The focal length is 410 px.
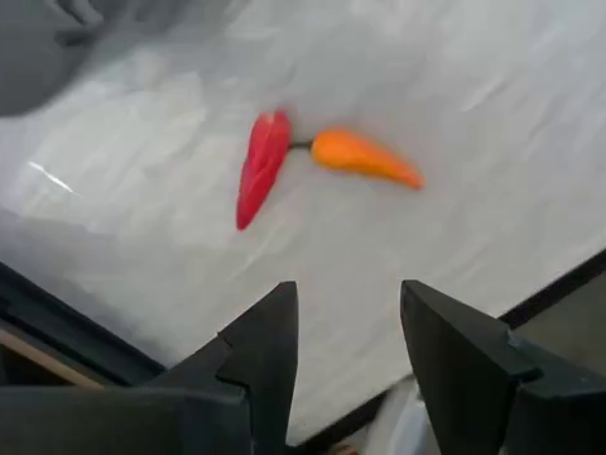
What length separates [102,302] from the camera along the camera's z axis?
8.39 inches

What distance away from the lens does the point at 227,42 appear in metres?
0.157

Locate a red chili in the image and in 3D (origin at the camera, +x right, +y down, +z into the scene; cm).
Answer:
(263, 167), at (-1.6, -2.4, 16.7)

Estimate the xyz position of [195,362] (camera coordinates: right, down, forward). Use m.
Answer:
(-0.017, 0.021, 0.064)

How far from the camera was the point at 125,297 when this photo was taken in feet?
0.695

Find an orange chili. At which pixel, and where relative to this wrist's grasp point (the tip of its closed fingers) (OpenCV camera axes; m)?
[365,154], offset (0.014, -0.050, 0.057)

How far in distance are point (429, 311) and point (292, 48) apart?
119 millimetres

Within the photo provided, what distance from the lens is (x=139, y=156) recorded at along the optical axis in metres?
0.177

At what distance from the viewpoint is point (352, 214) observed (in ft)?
0.629

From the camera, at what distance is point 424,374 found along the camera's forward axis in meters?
0.085

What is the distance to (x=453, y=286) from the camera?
210mm

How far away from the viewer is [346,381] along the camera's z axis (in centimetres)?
24.3

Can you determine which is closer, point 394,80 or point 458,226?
point 394,80

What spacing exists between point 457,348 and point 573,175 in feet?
0.509

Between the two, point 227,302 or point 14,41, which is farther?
point 227,302

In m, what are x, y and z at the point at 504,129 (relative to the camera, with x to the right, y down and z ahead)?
(0.086, -0.042, 0.174)

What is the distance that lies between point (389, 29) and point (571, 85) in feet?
0.261

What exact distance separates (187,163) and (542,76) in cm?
15.2
